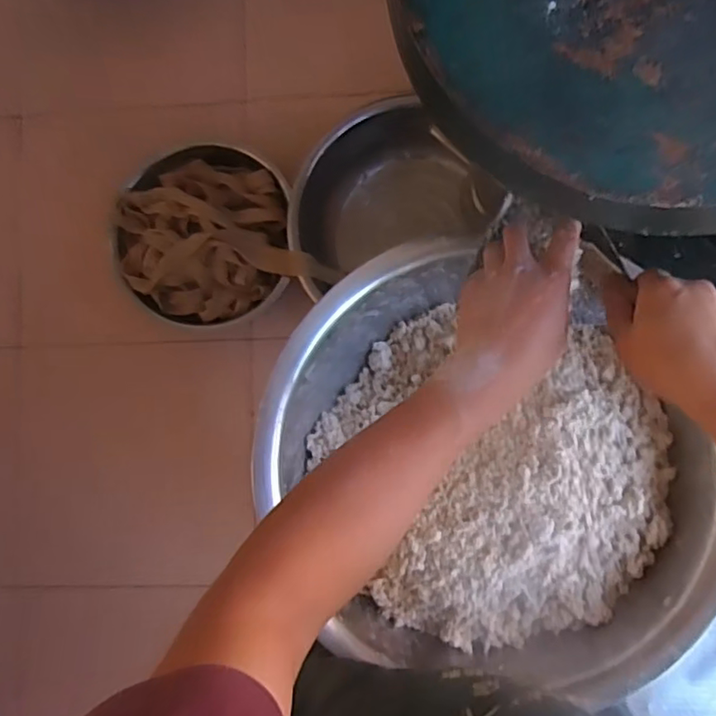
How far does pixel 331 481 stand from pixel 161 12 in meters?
1.615

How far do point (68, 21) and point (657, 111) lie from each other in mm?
1676

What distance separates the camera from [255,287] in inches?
53.89

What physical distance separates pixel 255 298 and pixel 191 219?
22.1 centimetres

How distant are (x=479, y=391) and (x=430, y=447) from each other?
2.14 inches

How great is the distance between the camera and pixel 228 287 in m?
1.355

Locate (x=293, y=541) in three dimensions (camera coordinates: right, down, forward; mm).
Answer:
(-40, 114, 370)

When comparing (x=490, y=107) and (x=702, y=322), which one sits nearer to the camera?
(x=490, y=107)

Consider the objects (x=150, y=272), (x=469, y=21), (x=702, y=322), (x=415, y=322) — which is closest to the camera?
(x=469, y=21)

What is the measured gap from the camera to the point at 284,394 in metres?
0.598

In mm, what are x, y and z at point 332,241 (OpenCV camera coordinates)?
(-58, -267, 1356)

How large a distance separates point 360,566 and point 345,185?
1092 millimetres

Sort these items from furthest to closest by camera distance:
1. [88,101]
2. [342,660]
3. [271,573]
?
[88,101] → [342,660] → [271,573]

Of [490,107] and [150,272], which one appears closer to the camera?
[490,107]

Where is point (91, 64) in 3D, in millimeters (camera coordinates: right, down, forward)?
(-708, -780, 1580)

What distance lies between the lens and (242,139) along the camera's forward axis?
4.926 feet

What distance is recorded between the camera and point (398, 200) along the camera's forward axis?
1426mm

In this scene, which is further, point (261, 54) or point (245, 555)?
point (261, 54)

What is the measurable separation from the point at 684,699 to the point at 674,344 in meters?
0.734

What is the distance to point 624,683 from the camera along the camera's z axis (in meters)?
0.536

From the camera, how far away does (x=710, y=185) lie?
0.270m

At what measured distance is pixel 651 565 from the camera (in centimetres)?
61.0

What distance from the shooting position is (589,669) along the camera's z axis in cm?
57.0
